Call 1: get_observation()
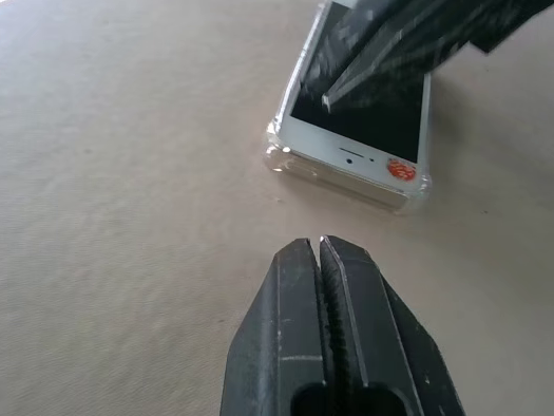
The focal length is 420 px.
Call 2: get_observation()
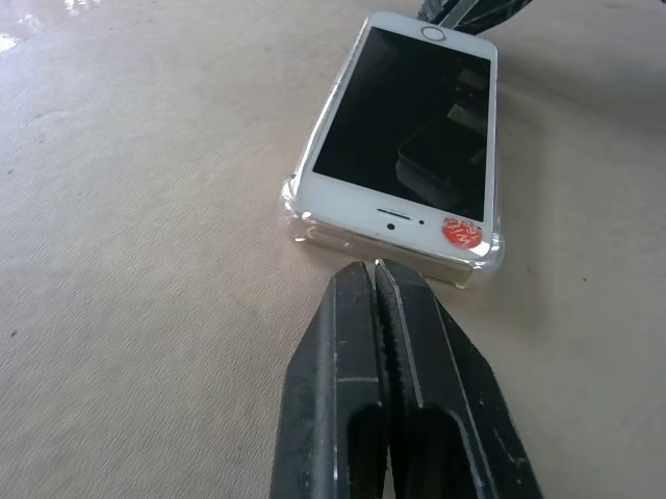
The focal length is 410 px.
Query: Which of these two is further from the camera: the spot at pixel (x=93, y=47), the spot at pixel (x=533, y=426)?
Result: the spot at pixel (x=93, y=47)
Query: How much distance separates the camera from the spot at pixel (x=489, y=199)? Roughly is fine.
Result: I'd estimate 12 cm.
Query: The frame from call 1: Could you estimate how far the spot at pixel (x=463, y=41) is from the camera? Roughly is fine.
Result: 13 cm from the camera.
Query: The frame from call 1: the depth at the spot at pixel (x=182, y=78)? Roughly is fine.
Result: Depth: 16 cm.
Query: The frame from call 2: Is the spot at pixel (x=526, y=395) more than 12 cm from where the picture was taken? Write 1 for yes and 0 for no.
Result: 0
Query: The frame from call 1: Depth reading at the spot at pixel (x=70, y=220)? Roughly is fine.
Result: Maybe 11 cm.
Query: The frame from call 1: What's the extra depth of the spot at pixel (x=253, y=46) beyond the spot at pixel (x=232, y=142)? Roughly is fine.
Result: by 4 cm
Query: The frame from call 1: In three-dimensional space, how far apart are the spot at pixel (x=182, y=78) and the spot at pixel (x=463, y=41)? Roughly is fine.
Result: It's about 10 cm.
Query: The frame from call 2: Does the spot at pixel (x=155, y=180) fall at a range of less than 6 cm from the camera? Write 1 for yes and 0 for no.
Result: 0
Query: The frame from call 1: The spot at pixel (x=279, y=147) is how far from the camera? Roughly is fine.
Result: About 14 cm.
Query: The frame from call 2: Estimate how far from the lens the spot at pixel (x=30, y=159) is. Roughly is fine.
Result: That's 11 cm.
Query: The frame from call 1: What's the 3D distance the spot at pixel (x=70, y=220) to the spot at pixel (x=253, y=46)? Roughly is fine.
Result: They're about 11 cm apart.
